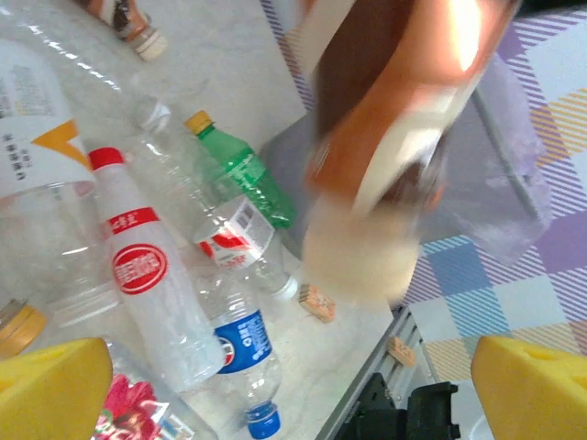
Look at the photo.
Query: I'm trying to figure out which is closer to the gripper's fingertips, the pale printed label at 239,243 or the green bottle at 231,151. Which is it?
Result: The pale printed label.
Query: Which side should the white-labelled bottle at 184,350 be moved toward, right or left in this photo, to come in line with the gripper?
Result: Right.
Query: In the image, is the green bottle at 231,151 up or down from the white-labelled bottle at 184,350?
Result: Up.
